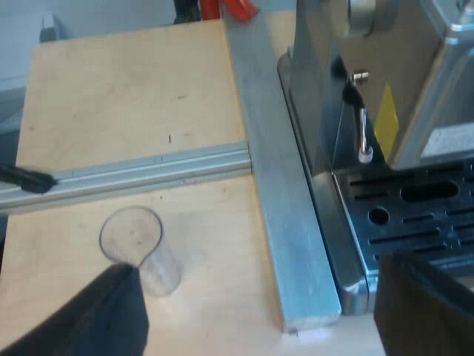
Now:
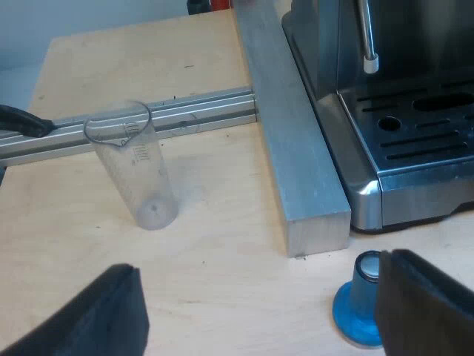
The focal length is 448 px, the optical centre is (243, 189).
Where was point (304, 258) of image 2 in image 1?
[297, 334]
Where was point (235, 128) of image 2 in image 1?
[231, 181]
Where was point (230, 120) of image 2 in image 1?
[227, 174]
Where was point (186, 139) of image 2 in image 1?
[184, 191]
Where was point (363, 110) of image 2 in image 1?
[355, 198]
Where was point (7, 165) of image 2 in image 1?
[8, 215]
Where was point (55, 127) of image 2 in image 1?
[55, 181]
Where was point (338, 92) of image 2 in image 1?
[332, 172]
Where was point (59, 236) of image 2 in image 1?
hidden
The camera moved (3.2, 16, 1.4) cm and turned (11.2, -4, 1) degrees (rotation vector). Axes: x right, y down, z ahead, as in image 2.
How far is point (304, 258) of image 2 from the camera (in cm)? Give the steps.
In image 1: (297, 334)
Lens distortion: small
With the camera's turn undone = (297, 334) rotated by (-11.2, 4, -1) degrees = (339, 440)
Parallax in y = 440 - 258 = 182 px
Pixels from centre = 440 - 189 = 251 px
Depth = (focal length · move down - pixels from centre · move ahead) / parallax = (448 · 16 - 251 · 1.4) / 182 = (7168 - 351.4) / 182 = 6816.6 / 182 = 37.5 cm
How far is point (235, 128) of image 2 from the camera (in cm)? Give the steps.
In image 1: (231, 181)
Lens distortion: small
With the camera's turn undone = (231, 181) rotated by (-11.2, 4, -1) degrees = (263, 269)
Parallax in y = 269 - 128 = 141 px
Pixels from centre = 269 - 189 = 80 px
Depth = (focal length · move down - pixels from centre · move ahead) / parallax = (448 · 16 - 80 · 1.4) / 141 = (7168 - 112) / 141 = 7056 / 141 = 50.0 cm
